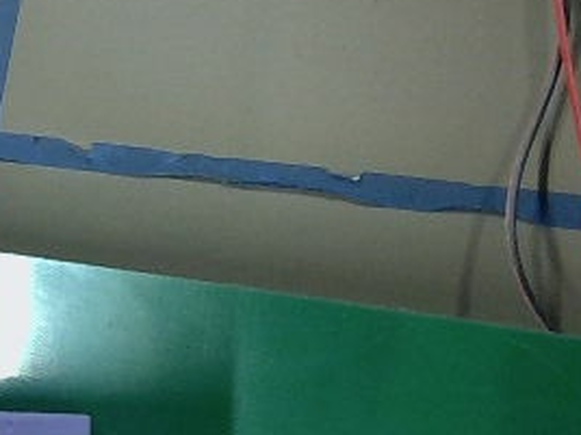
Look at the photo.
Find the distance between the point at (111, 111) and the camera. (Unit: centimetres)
The point at (111, 111) appears at a camera distance of 33.1 centimetres.
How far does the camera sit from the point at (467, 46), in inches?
The range from the camera to the point at (467, 46) is 12.1 inches.
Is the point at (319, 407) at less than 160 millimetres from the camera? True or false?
false
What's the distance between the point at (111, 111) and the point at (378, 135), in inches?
As the crow flies, the point at (111, 111) to the point at (378, 135) is 3.5 inches.
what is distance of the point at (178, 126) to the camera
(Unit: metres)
Measured from the camera, the point at (178, 126) is 0.325 metres away.
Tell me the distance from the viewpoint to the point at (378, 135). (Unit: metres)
Relative to the camera, the point at (378, 135) sits at a depth of 0.309 metres.
